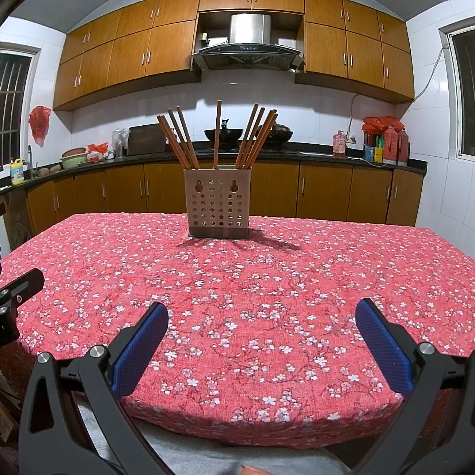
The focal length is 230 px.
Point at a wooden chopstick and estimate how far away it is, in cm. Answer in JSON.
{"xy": [239, 157], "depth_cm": 39.3}
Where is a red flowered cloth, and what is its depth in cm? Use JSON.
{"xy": [263, 357], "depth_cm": 20.0}
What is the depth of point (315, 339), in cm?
22.2
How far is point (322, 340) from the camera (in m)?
0.22
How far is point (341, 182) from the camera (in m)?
1.57
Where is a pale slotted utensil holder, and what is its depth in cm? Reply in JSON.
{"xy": [217, 193], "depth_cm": 42.5}
